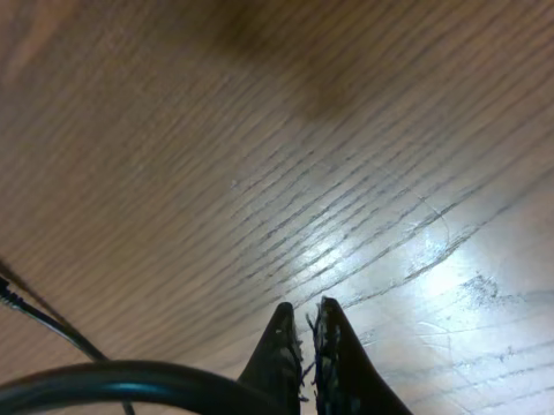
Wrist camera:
How far back from the lens is the point at (272, 22)? In mm, please. -> about 129 mm
Distance from the point at (272, 22) to the point at (478, 310)? In mm, please. -> about 149 mm
Could you check if the point at (375, 130) is closer to the camera than 320 mm? Yes or no? -> yes
Which is at a greater distance from the camera, the point at (343, 152) or the point at (528, 357)? -> the point at (528, 357)
What depth does the camera see the point at (390, 327) at? In mm, please. -> about 176 mm
Let me check the distance from the point at (343, 152) to the point at (375, 130). In mm, please. -> about 15 mm
Depth reading at the point at (478, 310)? In mm, please. -> about 164 mm
